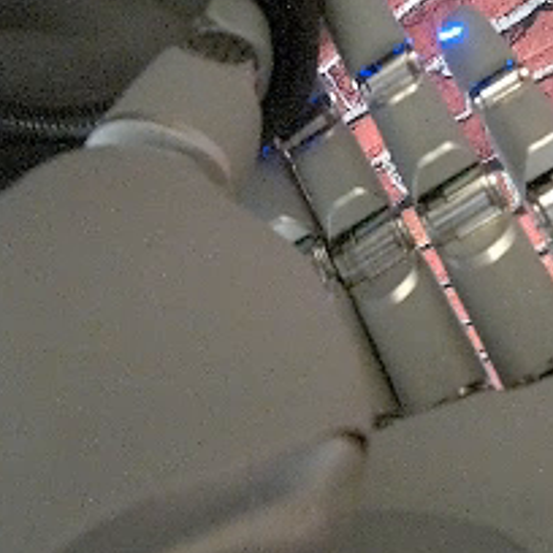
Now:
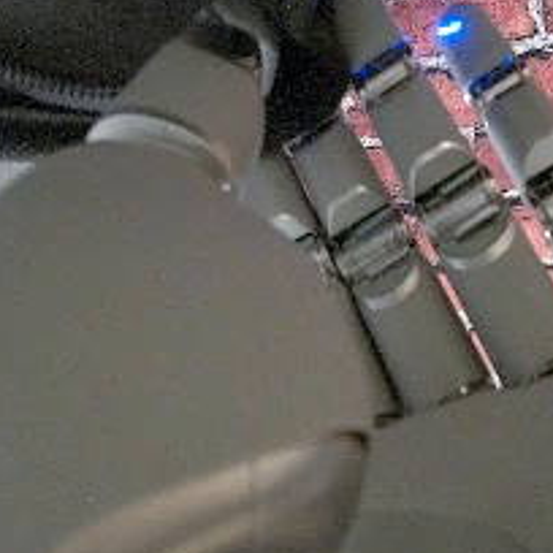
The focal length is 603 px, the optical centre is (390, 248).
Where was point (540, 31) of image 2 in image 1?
out of view
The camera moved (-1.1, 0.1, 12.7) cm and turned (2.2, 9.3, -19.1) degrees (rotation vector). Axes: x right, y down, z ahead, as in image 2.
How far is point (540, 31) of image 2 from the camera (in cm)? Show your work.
Match in image 1: out of view, so can't triangulate
Estimated depth ≈ 55.4 cm
